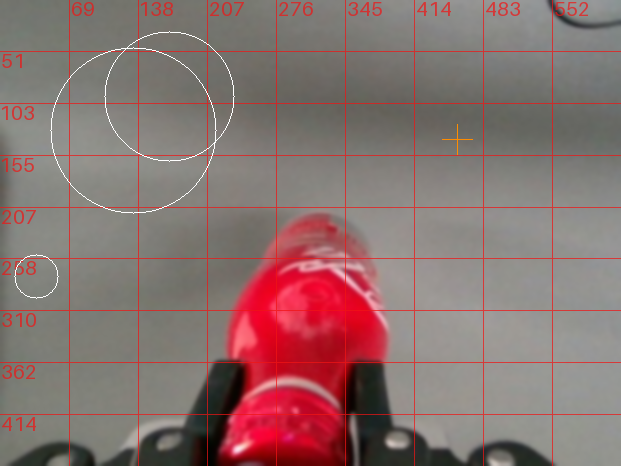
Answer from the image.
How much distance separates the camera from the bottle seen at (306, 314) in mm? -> 157 mm.
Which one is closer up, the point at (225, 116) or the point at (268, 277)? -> The point at (268, 277).
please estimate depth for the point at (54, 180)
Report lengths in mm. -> 418 mm.
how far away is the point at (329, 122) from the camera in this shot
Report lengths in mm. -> 403 mm.
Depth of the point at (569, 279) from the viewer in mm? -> 418 mm.
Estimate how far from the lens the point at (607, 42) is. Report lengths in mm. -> 386 mm.
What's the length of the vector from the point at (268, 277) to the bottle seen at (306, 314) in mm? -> 25 mm.
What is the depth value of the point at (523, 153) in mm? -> 402 mm.
